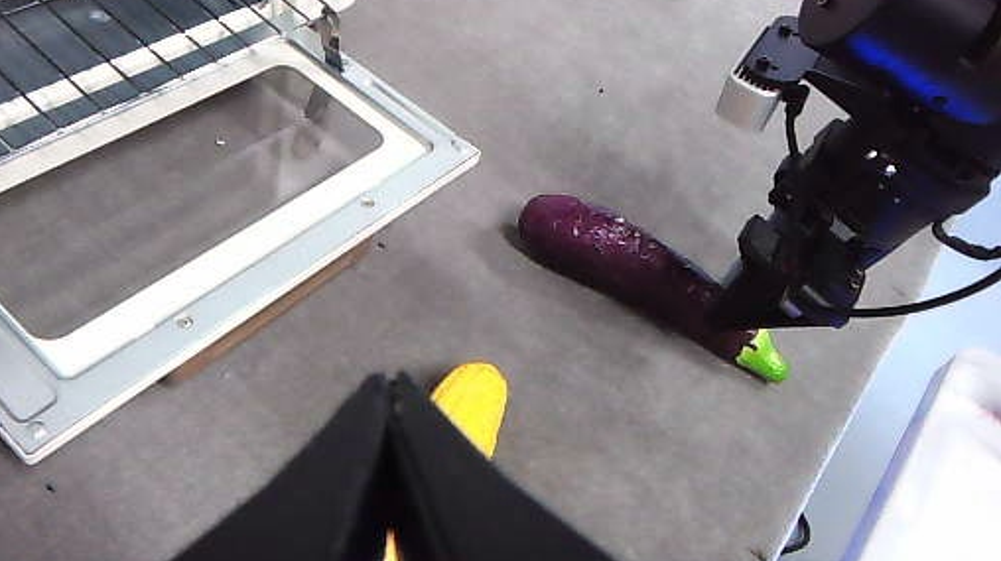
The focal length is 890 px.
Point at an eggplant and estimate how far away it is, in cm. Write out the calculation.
Position in the image: (590, 243)
Edge pixels: (642, 314), (675, 251)
Size in the image = sqrt((675 - 642)^2 + (314 - 251)^2) = 71 px
Real size ≈ 4.1 cm
Distance = focal length * real size / size in the image = 890 * 4.1 / 71 = 51.4 cm
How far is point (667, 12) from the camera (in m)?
0.757
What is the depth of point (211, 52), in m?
0.531
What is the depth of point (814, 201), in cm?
42.0
